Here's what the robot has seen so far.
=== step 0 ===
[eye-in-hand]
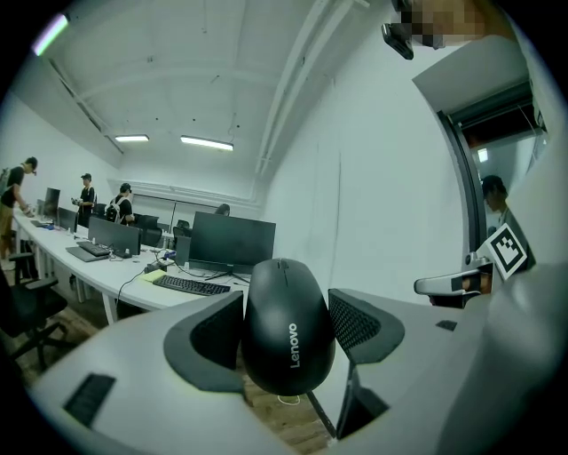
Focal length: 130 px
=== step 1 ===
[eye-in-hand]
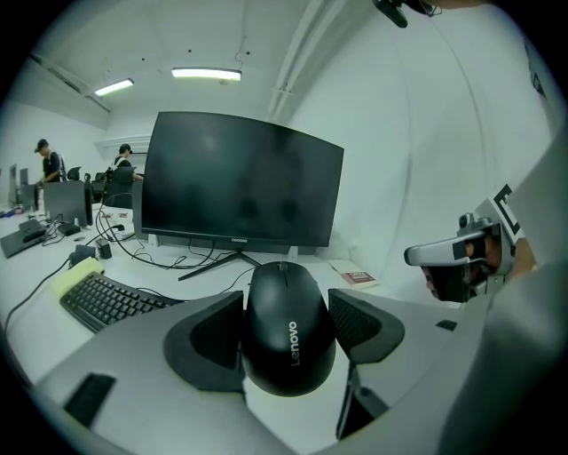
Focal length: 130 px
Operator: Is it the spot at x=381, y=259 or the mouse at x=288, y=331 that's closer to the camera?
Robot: the mouse at x=288, y=331
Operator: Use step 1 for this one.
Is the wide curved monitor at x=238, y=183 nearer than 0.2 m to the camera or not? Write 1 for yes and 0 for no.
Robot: 0
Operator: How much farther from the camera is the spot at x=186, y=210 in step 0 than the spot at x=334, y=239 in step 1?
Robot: 2.87 m
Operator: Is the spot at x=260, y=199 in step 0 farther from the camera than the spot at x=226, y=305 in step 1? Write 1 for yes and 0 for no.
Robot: 1
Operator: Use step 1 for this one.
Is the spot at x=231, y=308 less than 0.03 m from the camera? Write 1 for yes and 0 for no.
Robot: 0
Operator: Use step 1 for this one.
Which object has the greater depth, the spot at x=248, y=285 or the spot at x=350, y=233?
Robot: the spot at x=350, y=233
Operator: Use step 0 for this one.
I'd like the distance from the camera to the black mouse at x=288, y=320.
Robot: about 0.07 m
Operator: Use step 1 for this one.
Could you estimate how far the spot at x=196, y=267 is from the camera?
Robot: about 0.35 m
